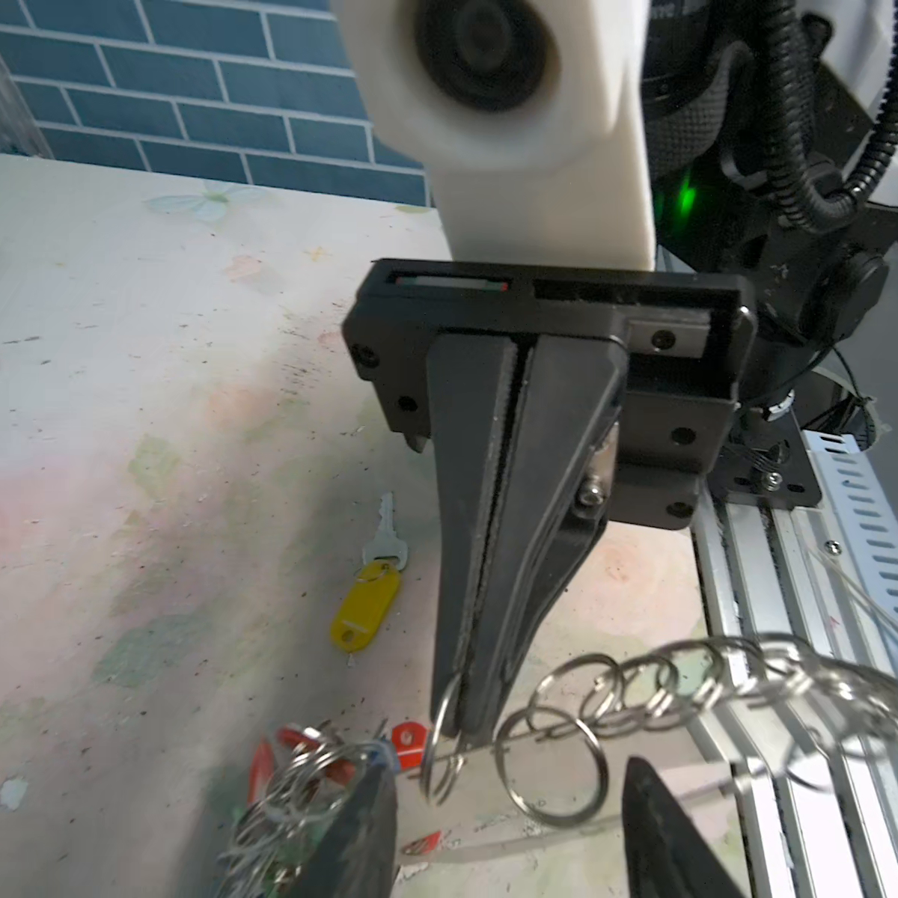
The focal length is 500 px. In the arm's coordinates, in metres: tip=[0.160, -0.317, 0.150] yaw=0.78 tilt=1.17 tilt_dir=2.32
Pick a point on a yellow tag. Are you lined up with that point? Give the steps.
Yellow tag: at (376, 581)
Spot straight below the gripper: (474, 875)
Gap right in the picture: about -0.056 m
Gap up in the picture: about 0.120 m
Picture right, in the arm's axes = (cos(yaw), sin(yaw)) = (cos(0.78), sin(0.78)) = (0.711, 0.703)
Picture up, in the arm's axes = (-sin(yaw), cos(yaw)) = (-0.703, 0.711)
Move = gap right * picture right + gap up * picture up = -0.056 * (0.711, 0.703) + 0.120 * (-0.703, 0.711) = (-0.124, 0.046) m
Target = tip + move = (0.160, -0.317) + (-0.124, 0.046) = (0.036, -0.271) m
Distance to move = sqrt((-0.124)^2 + 0.046^2) = 0.132 m
Lined up (within 0.02 m)? 0.132 >= 0.02, so no
